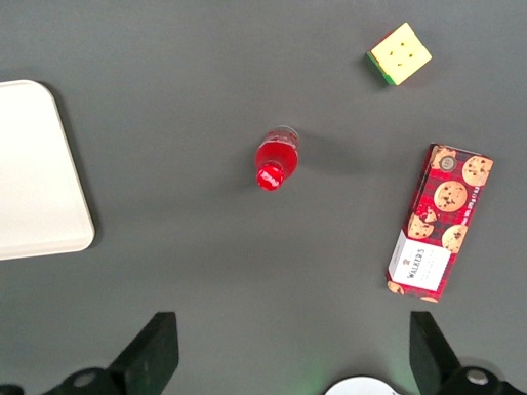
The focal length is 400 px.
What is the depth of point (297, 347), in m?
0.692
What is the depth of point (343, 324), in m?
0.679
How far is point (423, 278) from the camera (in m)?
0.609
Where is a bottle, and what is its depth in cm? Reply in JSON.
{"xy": [276, 157], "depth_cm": 44.7}
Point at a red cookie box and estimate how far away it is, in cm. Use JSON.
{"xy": [454, 174], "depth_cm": 56.3}
